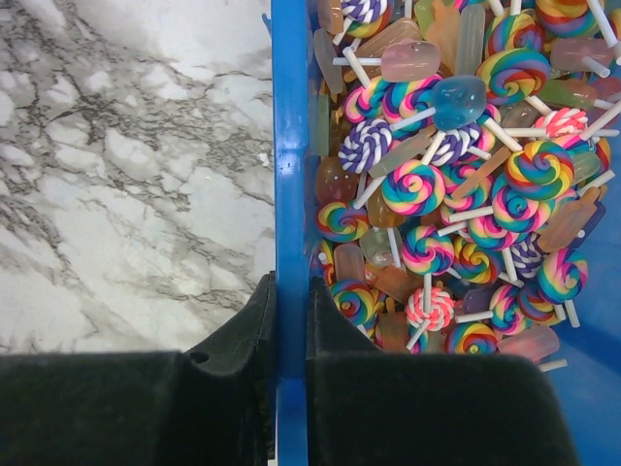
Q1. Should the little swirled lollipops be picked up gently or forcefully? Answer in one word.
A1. Gently

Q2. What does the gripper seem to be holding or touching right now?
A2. The blue bin's edge

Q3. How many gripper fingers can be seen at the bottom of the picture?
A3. There are two gripper fingers.

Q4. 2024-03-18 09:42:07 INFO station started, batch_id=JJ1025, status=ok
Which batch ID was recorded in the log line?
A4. The batch ID recorded was JJ1025.

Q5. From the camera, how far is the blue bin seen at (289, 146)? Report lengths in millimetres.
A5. 119 mm

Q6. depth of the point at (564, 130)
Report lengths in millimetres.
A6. 149 mm

